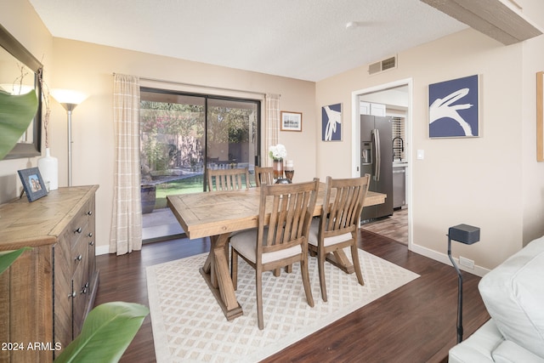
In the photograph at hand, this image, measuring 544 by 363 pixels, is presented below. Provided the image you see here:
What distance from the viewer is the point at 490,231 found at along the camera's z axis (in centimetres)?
256

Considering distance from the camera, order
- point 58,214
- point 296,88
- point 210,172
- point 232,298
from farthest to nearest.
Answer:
point 296,88 → point 210,172 → point 232,298 → point 58,214

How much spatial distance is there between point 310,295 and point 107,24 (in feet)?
10.7

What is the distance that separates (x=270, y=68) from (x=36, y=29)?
2.67 meters

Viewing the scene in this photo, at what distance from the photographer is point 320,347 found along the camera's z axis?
1679mm

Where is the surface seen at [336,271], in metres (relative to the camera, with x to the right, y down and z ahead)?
(0.67, 0.94, 2.70)

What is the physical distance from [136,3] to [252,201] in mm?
2017

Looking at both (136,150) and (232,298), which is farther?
(136,150)

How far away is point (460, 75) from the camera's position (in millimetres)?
2719

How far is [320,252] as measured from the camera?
2.17 metres

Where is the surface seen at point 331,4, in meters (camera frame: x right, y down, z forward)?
(0.52, -1.56, 2.27)

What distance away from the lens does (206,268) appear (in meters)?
2.63

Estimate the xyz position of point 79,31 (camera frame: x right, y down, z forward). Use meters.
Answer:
(-2.07, -1.61, 2.78)

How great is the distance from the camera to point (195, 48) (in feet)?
10.6

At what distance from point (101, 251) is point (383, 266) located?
3383mm

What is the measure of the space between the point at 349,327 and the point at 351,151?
9.22 ft

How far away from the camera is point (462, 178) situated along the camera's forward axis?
2746 mm

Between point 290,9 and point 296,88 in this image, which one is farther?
point 296,88

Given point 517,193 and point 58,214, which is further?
point 517,193

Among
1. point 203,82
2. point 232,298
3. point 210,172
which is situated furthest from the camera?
point 203,82

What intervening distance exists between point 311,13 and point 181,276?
112 inches

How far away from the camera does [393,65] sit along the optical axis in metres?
3.39

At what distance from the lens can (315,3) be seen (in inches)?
89.0
